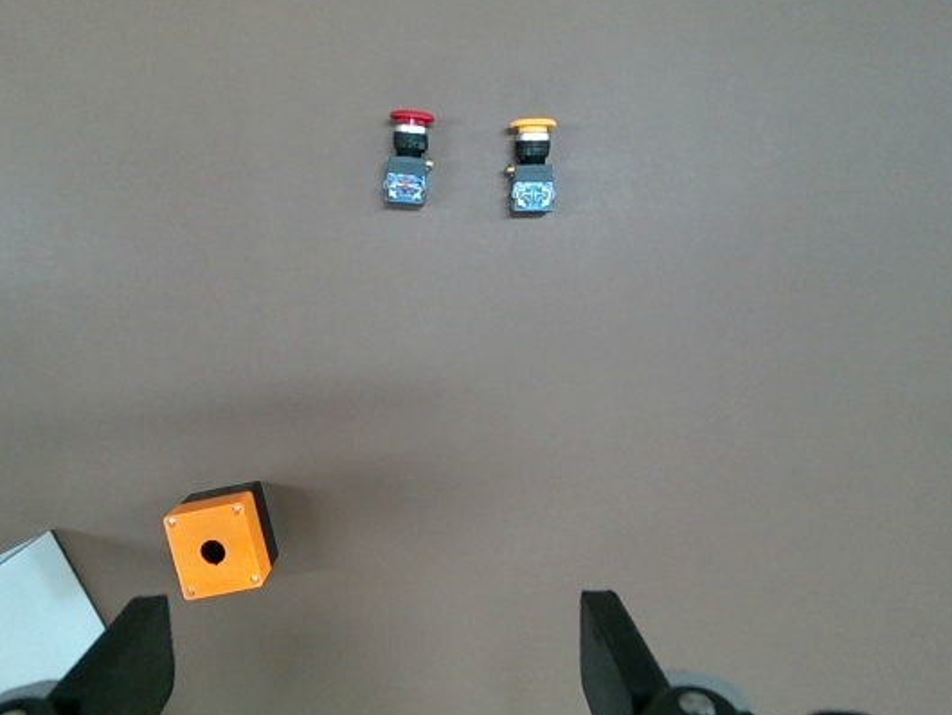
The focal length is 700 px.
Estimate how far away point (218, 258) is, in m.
0.628
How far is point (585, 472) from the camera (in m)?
0.644
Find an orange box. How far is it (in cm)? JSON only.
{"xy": [220, 530], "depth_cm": 59.5}
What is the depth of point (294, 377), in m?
0.640
